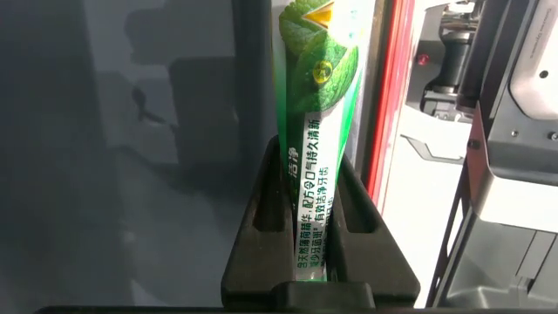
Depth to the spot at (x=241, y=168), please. Estimated at 17.0 centimetres.
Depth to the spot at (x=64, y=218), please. Estimated at 19.6 centimetres.
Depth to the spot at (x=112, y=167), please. Estimated at 17.7 centimetres.
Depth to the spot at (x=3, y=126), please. Estimated at 17.1 centimetres.
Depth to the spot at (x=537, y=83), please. Estimated at 27.7 centimetres.
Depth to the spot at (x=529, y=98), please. Estimated at 28.5 centimetres.
